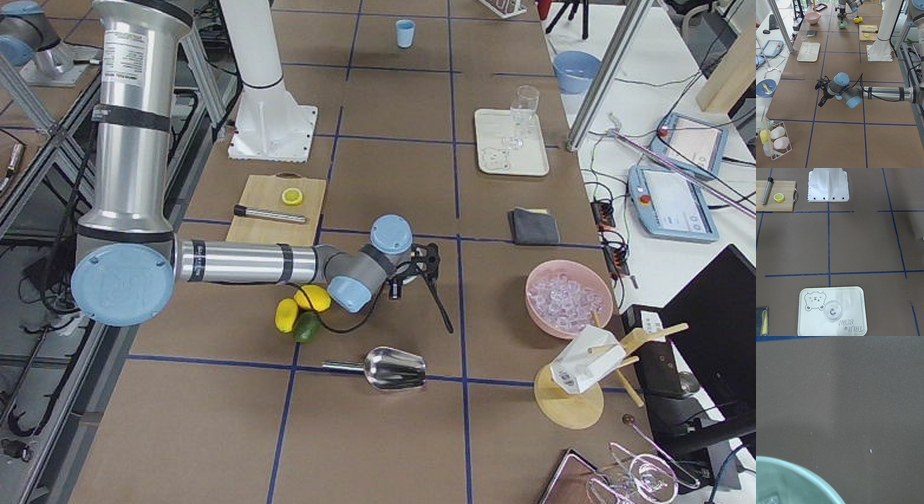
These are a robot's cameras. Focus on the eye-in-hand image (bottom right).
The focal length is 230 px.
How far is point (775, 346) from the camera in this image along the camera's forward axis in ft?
0.673

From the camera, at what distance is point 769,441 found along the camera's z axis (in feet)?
0.649

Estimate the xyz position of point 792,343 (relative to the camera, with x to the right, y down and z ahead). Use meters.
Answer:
(-0.042, -0.067, 0.202)

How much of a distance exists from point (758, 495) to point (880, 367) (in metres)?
0.144

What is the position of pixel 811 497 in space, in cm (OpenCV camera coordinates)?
(-2.3, 6.2, 17.9)

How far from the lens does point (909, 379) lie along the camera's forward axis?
0.177 metres

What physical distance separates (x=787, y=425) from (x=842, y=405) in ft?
0.168

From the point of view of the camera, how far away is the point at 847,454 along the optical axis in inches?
7.16

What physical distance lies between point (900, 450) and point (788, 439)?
0.306 ft

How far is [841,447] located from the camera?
0.183m

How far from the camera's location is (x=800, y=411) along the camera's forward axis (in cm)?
19.4

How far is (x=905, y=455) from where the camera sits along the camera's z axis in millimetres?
173

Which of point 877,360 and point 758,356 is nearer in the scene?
point 877,360

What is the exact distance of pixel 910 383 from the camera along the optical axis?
0.581 ft

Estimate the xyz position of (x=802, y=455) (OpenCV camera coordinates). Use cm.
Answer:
(-3.2, 3.0, 19.0)

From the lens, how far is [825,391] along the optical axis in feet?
0.627

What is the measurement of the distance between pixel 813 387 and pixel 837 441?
5.0 cm

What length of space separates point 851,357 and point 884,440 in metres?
0.073

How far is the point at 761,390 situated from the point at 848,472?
0.107 m

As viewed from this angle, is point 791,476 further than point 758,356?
No
